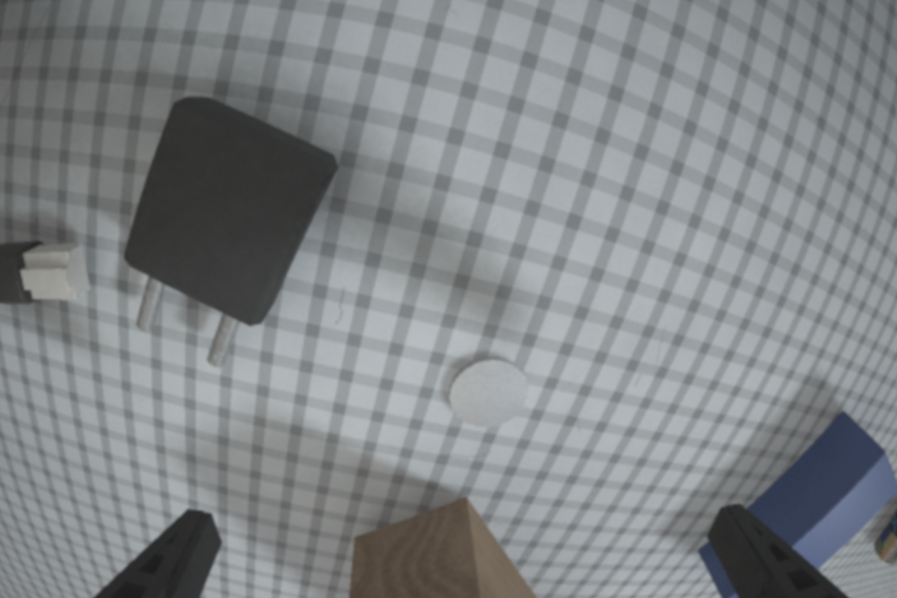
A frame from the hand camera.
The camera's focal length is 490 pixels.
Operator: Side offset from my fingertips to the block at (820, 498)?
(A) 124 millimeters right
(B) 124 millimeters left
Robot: A
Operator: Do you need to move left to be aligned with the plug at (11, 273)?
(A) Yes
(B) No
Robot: A
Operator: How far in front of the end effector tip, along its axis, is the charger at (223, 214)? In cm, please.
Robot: 2.0 centimeters
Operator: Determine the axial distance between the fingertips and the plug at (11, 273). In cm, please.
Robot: 1.8 centimeters
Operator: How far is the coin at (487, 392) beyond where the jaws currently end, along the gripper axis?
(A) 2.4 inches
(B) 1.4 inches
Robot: B
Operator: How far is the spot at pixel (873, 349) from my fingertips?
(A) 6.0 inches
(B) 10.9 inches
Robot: A
